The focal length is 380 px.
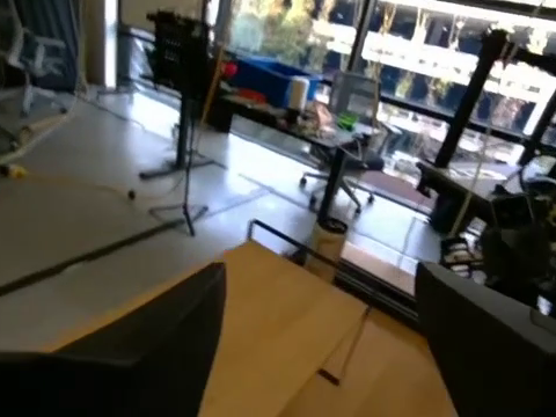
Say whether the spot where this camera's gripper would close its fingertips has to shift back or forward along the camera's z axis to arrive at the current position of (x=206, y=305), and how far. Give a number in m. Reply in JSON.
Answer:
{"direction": "back", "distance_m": 0.023}

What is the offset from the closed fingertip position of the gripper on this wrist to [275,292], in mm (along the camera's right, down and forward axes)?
(-15, 82, 347)

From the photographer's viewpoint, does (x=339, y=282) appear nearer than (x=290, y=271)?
No

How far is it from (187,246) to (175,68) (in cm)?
116.4

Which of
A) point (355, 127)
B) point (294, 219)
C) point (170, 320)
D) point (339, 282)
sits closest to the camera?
point (170, 320)

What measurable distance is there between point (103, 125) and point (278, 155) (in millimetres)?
1670

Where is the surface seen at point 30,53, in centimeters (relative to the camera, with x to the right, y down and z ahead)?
(-237.2, -148.4, 360.4)

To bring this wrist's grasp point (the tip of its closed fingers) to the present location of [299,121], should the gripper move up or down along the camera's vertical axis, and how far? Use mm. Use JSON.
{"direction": "up", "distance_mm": 554}

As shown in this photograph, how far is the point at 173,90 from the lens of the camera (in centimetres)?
251.8

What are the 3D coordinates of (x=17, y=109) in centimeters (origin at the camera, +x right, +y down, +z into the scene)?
(-237.1, -90.4, 342.3)

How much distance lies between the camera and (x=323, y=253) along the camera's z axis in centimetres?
61.9

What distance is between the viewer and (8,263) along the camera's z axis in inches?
66.36

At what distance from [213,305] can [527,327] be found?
6.5cm

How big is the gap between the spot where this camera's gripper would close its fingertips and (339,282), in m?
0.662

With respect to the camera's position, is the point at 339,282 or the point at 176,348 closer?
the point at 176,348

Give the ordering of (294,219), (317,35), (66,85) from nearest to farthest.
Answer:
(294,219) → (317,35) → (66,85)

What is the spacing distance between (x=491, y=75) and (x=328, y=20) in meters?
2.466

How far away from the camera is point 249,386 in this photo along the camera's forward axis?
13.15 inches

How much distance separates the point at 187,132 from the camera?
2.926 m

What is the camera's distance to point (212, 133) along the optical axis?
392.4 cm

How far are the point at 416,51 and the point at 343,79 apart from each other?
604 mm

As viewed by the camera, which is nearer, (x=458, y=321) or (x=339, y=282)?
(x=458, y=321)

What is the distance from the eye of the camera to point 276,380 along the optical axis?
344 millimetres

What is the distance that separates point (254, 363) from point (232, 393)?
39 millimetres

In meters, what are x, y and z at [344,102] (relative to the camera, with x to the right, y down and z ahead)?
(0.568, -0.904, 3.197)

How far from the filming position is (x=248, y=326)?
399 millimetres

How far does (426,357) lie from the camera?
24.05 inches
